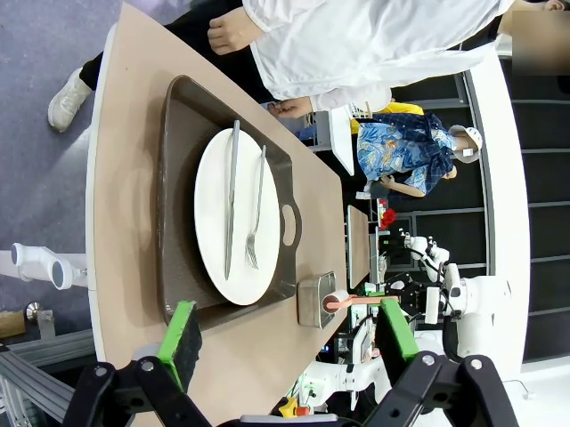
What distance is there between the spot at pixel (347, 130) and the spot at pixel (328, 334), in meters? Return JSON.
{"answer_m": 1.16}

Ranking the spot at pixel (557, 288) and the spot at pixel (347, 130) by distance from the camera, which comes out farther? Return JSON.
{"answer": "spot at pixel (557, 288)"}

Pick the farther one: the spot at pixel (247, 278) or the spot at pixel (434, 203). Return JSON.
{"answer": "spot at pixel (434, 203)"}

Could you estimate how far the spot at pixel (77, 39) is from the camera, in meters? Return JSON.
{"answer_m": 0.99}

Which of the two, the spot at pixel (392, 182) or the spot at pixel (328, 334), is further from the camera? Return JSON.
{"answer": "spot at pixel (392, 182)"}

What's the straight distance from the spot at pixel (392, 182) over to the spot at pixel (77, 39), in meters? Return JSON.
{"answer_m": 1.92}

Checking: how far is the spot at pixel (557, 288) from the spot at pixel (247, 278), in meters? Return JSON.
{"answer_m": 4.99}

